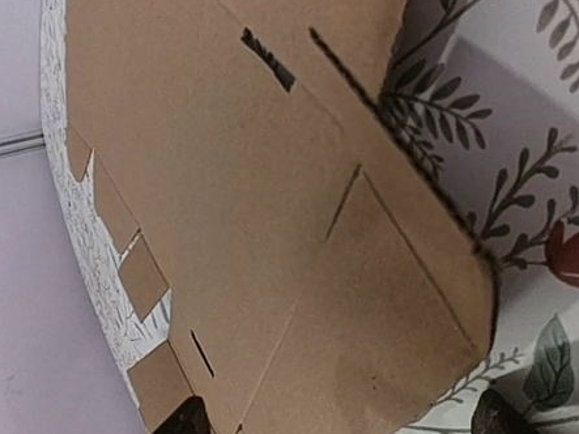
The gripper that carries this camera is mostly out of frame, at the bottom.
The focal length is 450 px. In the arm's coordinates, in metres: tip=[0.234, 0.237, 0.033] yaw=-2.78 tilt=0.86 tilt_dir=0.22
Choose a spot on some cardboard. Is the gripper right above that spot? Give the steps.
Cardboard: pixel (335, 298)
Where the gripper would land: (413, 368)
Gap right in the picture ≈ -0.025 m
Gap up in the picture ≈ 0.012 m
Picture right, in the arm's axes = (cos(yaw), sin(yaw)) = (cos(-2.78), sin(-2.78)) = (-0.935, -0.354)
Picture up, in the arm's axes = (-sin(yaw), cos(yaw)) = (0.354, -0.935)
Move = gap right · picture right + gap up · picture up = -0.025 · (-0.935, -0.354) + 0.012 · (0.354, -0.935) = (0.028, -0.002) m
Goal = tip + move = (0.234, 0.237) + (0.028, -0.002) = (0.262, 0.235) m
Distance to move = √(0.028² + (-0.002)²) = 0.028 m
Lined up (within 0.02 m)? 0.028 ≥ 0.02, so no
